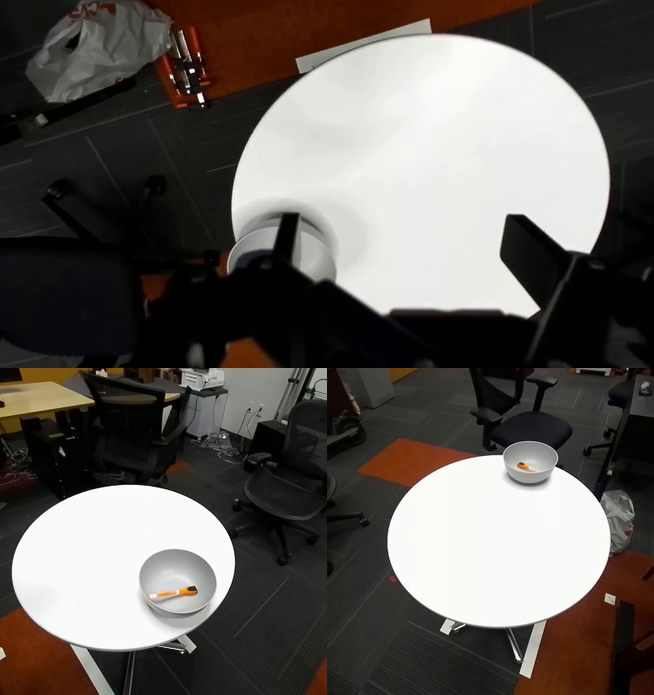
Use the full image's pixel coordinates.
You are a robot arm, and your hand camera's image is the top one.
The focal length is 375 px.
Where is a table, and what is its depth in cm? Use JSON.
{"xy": [434, 143], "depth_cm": 55.1}
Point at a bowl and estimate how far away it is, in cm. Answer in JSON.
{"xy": [317, 258], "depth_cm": 60.6}
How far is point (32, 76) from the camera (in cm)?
99.0
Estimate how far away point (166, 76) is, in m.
1.214
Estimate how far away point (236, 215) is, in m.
0.607
